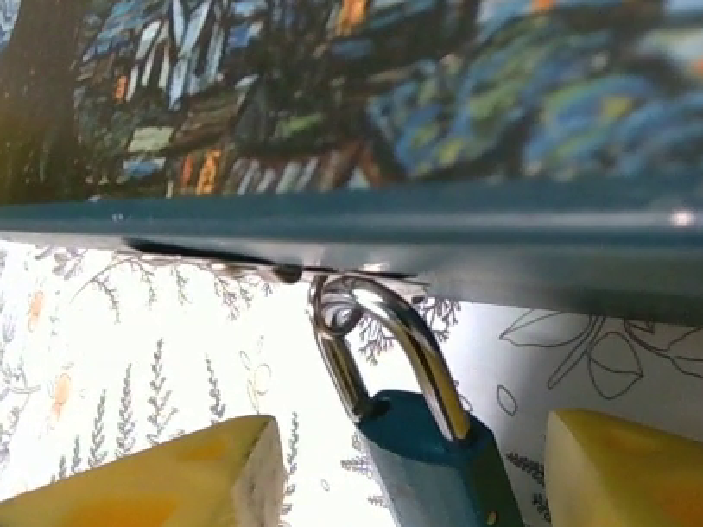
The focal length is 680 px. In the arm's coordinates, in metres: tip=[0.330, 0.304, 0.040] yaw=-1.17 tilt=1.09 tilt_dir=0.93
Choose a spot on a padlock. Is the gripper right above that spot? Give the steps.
Padlock: pixel (437, 462)
Spot straight below the gripper: (414, 443)
Offset right in the image: about 0.011 m
Offset up in the image: about -0.004 m
Image right, in the arm's axes = (cos(yaw), sin(yaw)) = (cos(-1.17), sin(-1.17)) = (0.390, -0.921)
Image up, in the arm's axes = (-sin(yaw), cos(yaw)) = (0.921, 0.390)
Move = offset right * image right + offset up * image up = 0.011 * (0.390, -0.921) + (-0.004) * (0.921, 0.390) = (0.001, -0.012) m
New position = tip + move = (0.330, 0.304) + (0.001, -0.012) = (0.331, 0.292) m
Length of the move = sqrt(0.001^2 + (-0.012)^2) = 0.012 m
Lined up (within 0.02 m)? 0.012 < 0.02, so yes
